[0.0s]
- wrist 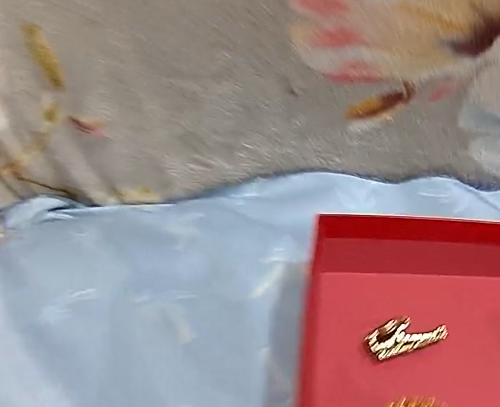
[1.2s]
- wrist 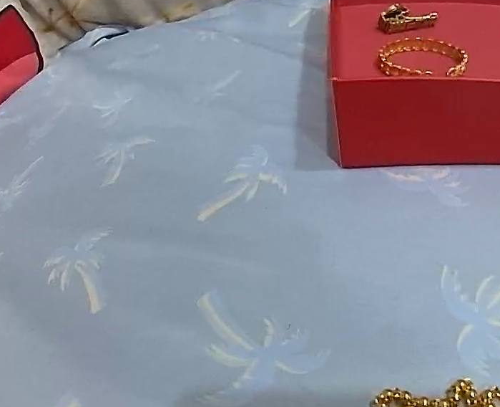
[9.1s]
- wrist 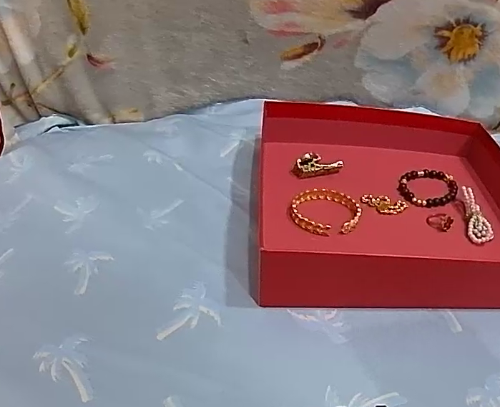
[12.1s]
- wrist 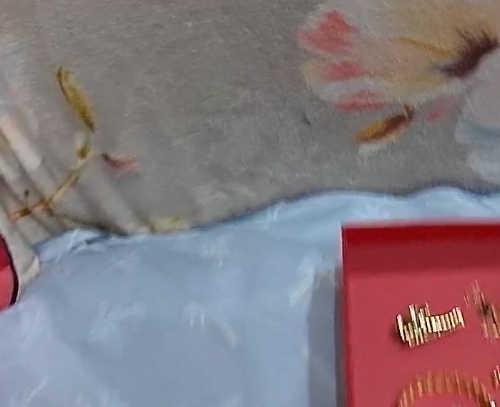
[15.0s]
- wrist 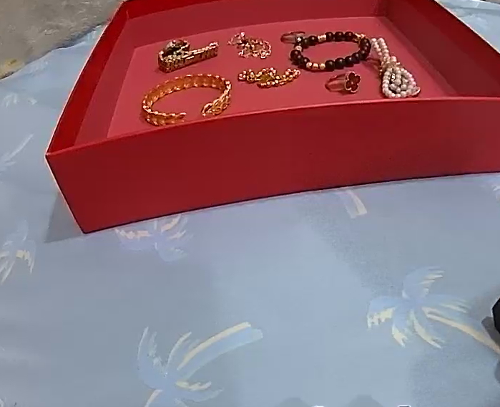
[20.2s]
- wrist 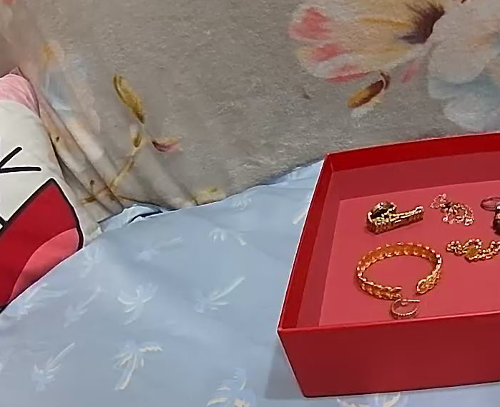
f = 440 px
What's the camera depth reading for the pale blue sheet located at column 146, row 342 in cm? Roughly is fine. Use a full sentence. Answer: Relative to the camera, the pale blue sheet located at column 146, row 342 sits at a depth of 31 centimetres.
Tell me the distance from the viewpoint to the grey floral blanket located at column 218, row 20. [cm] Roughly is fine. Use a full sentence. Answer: The range from the camera to the grey floral blanket located at column 218, row 20 is 47 centimetres.
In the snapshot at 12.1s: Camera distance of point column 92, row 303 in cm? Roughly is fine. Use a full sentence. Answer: Point column 92, row 303 is at a depth of 36 centimetres.
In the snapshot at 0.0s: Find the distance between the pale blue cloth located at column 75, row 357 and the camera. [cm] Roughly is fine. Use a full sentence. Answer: The estimated depth of the pale blue cloth located at column 75, row 357 from the camera is 26 centimetres.
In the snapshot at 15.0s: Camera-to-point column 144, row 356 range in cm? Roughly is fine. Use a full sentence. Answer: The z-distance from the camera to point column 144, row 356 is 15 centimetres.
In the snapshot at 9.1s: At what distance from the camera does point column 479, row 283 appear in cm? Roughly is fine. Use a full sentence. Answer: From the lens, point column 479, row 283 is about 27 centimetres away.
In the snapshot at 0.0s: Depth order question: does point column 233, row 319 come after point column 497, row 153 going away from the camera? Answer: no
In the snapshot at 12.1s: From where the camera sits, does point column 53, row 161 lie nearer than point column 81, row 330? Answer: no
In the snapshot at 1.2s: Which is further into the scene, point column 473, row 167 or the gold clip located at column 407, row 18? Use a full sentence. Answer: Of the pair point column 473, row 167 and the gold clip located at column 407, row 18, the one farther out is the gold clip located at column 407, row 18.
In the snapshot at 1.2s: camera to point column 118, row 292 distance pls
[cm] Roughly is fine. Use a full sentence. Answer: Point column 118, row 292 appears at a camera distance of 17 centimetres.
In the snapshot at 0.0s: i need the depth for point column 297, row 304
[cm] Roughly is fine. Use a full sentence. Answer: Looking through the camera, point column 297, row 304 is about 28 centimetres away.
